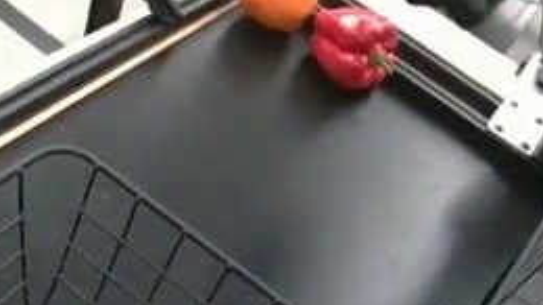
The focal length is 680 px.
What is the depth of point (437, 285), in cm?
54.0
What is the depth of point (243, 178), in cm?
55.3
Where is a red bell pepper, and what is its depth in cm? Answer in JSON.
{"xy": [353, 38], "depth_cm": 63.4}
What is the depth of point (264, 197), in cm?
54.6
